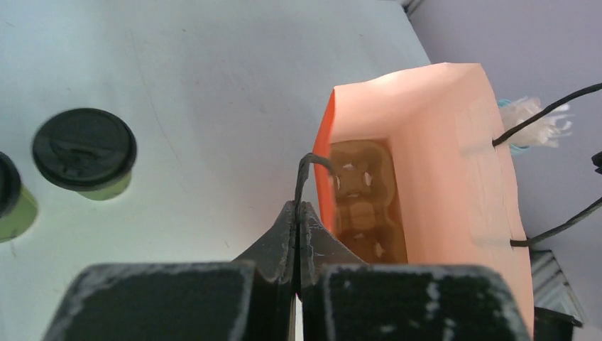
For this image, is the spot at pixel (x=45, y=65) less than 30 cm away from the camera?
No
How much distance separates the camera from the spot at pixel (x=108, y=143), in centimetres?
31.1
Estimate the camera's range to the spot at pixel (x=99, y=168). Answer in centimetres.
29.8
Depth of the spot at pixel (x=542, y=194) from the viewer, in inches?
27.6
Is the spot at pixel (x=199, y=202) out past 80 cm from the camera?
No
